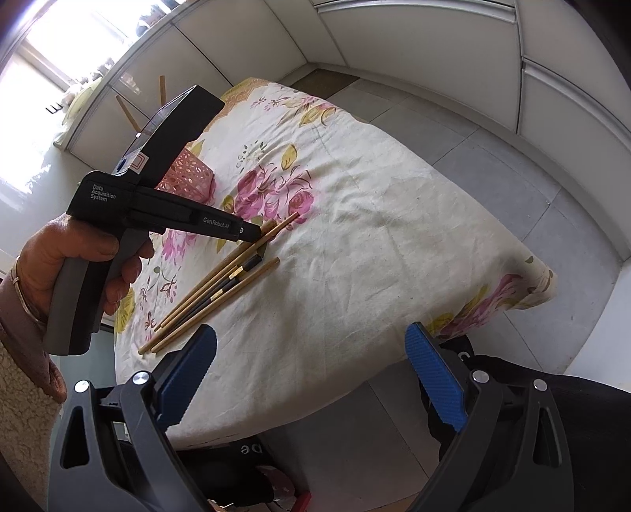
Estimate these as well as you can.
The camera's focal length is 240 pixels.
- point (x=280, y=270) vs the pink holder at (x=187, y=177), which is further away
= pink holder at (x=187, y=177)
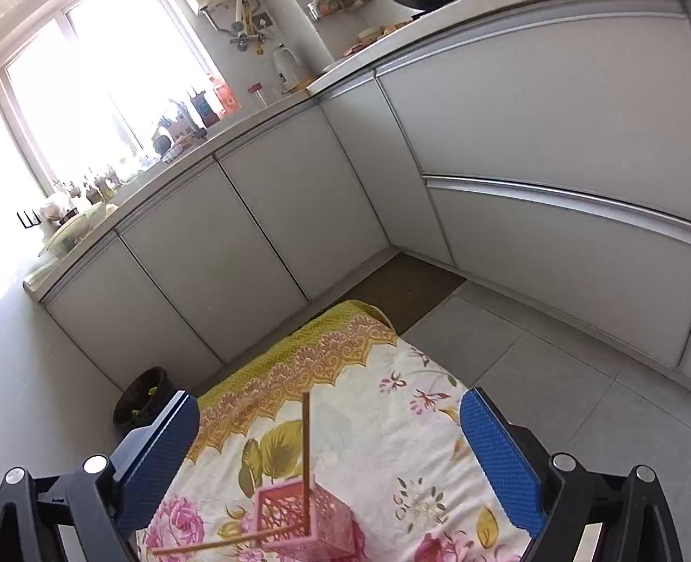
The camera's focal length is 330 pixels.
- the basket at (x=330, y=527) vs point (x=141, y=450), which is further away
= basket at (x=330, y=527)
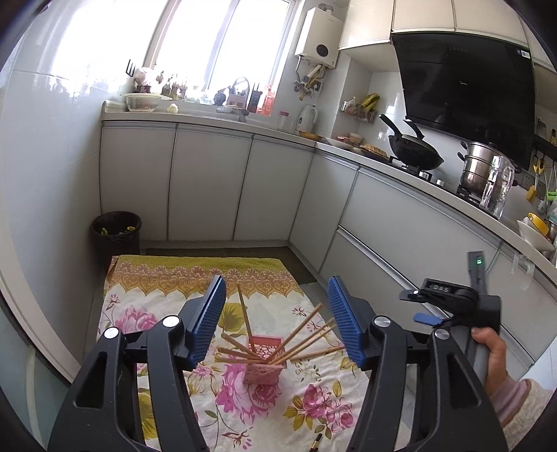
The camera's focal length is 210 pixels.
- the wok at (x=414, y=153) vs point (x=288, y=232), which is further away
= point (x=288, y=232)
